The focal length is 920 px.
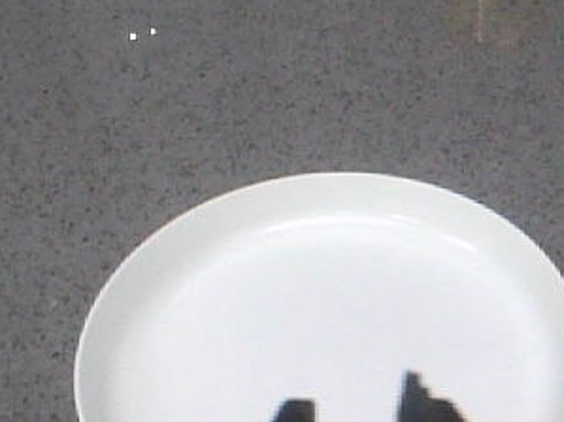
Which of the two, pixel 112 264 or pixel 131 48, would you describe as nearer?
pixel 112 264

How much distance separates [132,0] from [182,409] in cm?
31.8

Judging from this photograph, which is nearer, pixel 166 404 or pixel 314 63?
pixel 166 404

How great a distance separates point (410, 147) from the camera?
448 mm

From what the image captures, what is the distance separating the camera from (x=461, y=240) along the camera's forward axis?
0.38 meters

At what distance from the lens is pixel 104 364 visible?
0.35 meters

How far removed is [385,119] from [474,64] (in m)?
0.07

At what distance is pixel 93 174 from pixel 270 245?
0.11m

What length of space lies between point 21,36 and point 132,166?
0.497ft

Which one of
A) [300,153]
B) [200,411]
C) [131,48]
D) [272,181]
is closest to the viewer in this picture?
[200,411]

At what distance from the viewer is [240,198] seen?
0.40 m

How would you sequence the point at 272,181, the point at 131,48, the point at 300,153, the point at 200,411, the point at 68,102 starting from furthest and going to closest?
the point at 131,48, the point at 68,102, the point at 300,153, the point at 272,181, the point at 200,411

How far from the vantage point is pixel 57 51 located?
0.54 meters

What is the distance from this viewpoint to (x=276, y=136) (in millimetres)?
466

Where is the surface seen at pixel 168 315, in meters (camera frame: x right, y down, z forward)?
(-0.045, 0.042, 0.374)

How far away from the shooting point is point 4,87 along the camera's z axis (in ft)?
1.70

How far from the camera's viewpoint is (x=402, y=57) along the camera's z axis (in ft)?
1.67

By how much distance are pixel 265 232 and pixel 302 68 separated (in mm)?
139

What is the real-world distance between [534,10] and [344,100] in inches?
5.48

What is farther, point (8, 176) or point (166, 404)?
point (8, 176)

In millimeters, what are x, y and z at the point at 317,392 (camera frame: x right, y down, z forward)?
(13, 68, 341)

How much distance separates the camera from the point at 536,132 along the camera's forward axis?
17.59 inches

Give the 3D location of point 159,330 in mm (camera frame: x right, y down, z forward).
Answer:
(-48, 47, 369)
